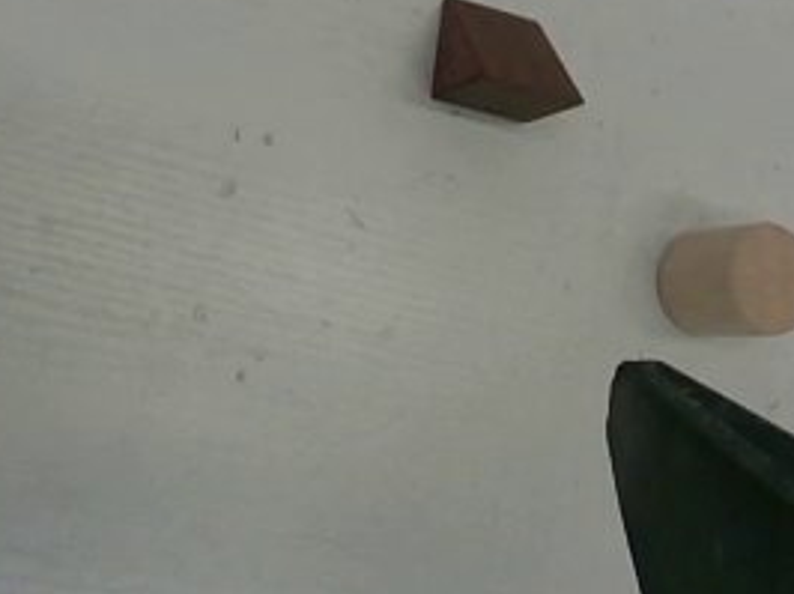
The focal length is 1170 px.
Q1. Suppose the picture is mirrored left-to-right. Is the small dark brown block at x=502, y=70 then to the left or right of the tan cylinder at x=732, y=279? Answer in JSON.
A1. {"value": "right"}

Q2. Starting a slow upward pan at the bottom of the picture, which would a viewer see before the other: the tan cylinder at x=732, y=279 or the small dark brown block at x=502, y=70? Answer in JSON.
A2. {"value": "the tan cylinder"}

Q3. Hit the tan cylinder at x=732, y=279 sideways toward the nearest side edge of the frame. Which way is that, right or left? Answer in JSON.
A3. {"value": "right"}

